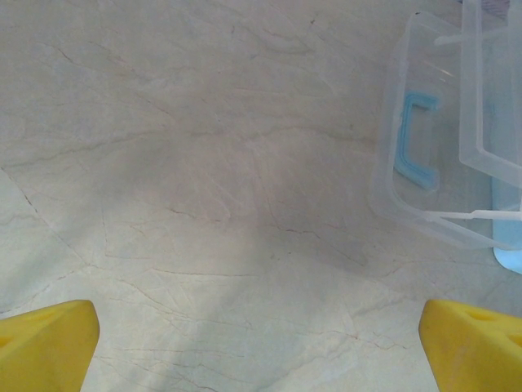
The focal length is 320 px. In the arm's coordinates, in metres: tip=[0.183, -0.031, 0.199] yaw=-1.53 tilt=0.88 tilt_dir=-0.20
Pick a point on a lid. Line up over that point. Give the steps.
Lid: pixel (387, 164)
Going straight down, the gripper lands at: (194, 324)
Error right in the picture ≈ 0.207 m
Error up in the picture ≈ 0.170 m
Picture right, in the arm's axes = (cos(yaw), sin(yaw)) = (cos(-1.53), sin(-1.53)) = (0.041, -0.999)
Picture up, in the arm's axes = (-sin(yaw), cos(yaw)) = (0.999, 0.041)
Move = error right * picture right + error up * picture up = 0.207 * (0.041, -0.999) + 0.170 * (0.999, 0.041) = (0.178, -0.200) m
Target = tip + move = (0.183, -0.031) + (0.178, -0.200) = (0.361, -0.231) m
Distance to move = sqrt(0.178^2 + (-0.200)^2) = 0.268 m
Already lined up (within 0.02 m)? 0.268 >= 0.02, so no
